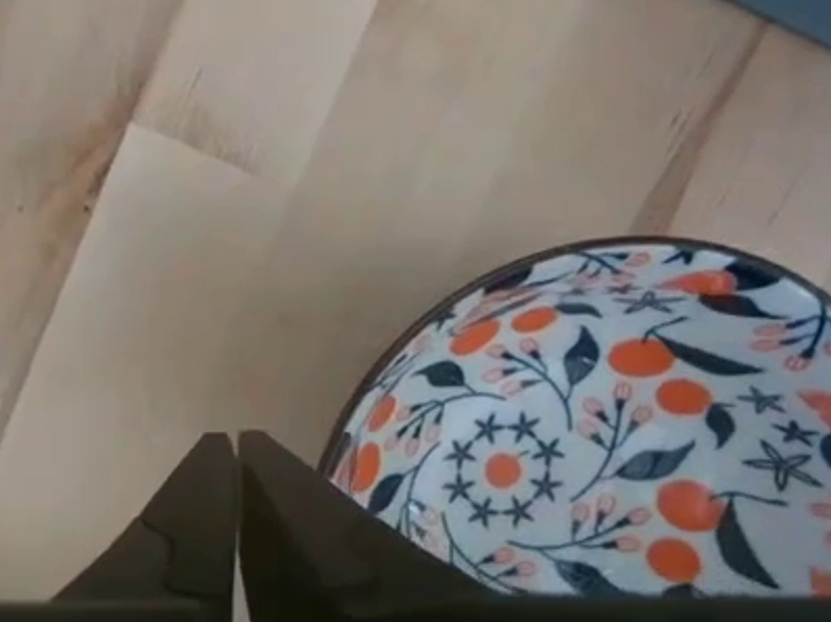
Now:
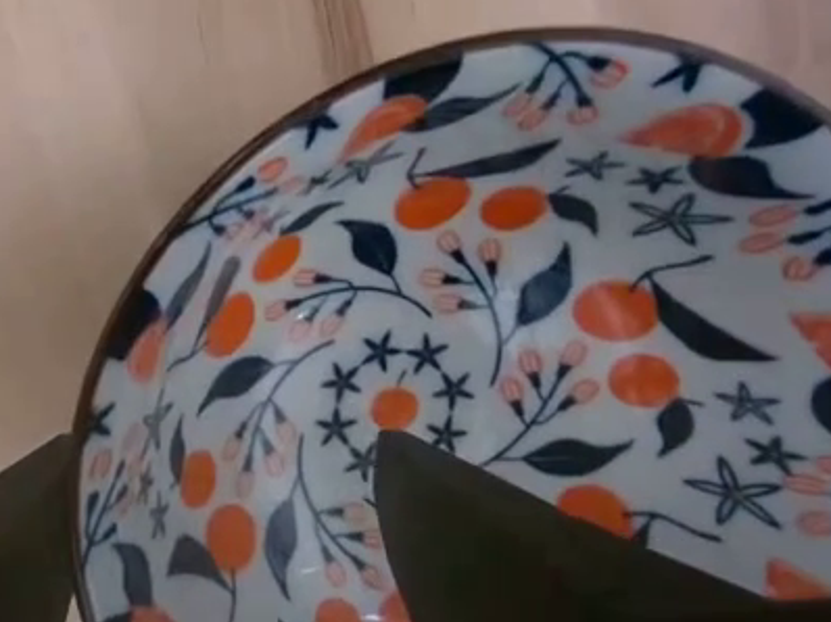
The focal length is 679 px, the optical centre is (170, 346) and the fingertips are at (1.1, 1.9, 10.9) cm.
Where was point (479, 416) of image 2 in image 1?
[548, 515]
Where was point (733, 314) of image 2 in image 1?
[770, 548]
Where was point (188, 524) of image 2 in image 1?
[362, 436]
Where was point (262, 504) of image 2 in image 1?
[388, 463]
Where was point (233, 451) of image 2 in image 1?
[403, 416]
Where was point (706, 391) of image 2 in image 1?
[714, 589]
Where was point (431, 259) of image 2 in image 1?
[602, 394]
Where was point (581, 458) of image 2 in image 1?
[594, 584]
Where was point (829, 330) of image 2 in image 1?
[830, 586]
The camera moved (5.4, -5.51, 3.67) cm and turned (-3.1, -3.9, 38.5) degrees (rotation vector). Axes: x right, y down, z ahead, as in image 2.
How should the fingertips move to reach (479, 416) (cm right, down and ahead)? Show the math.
Same point in image 1: (548, 515)
Lens distortion: small
With the camera's turn undone = (548, 515) rotated by (3.1, 3.9, -38.5) degrees = (620, 188)
Shift in y = 188 - 416 = -228 px
Pixels from centre = 188 - 346 = -158 px
Depth = (focal length * move down - pixels from centre * move ahead) / shift = (679 * (-5.51) - (-158) * 3.67) / (-228) = (-3741.29 - (-579.86)) / (-228) = -3161.43 / (-228) = 13.9 cm
Right of the camera = (x - centre x) * depth / focal length = (479 - 170) * 13.9 / 679 = 6.3 cm
Down from the camera = (y - centre y) * depth / focal length = (416 - 346) * 13.9 / 679 = 1.4 cm
From the fingertips = (right, down, depth) - fingertips = (6.3, 1.4, 13.9) - (1.1, 1.9, 10.9) = (5.2, -0.5, 3.0) cm
If I closed now, would that point be between the fingertips? no
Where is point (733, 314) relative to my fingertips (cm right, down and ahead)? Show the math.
Same point in image 1: (770, 548)
Lens distortion: small
With the camera's turn undone = (770, 548) rotated by (3.1, 3.9, -38.5) degrees = (840, 64)
Shift in y = 64 - 314 = -250 px
Pixels from centre = 64 - 346 = -282 px
Depth = (focal length * move down - pixels from centre * move ahead) / shift = (679 * (-5.51) - (-282) * 3.67) / (-250) = (-3741.29 - (-1034.94)) / (-250) = -2706.35 / (-250) = 10.8 cm
Right of the camera = (x - centre x) * depth / focal length = (733 - 170) * 10.8 / 679 = 9.0 cm
Down from the camera = (y - centre y) * depth / focal length = (314 - 346) * 10.8 / 679 = -0.5 cm
From the fingertips = (right, down, depth) - fingertips = (9.0, -0.5, 10.8) - (1.1, 1.9, 10.9) = (7.9, -2.4, -0.1) cm
If I closed now, would that point be between the fingertips? no
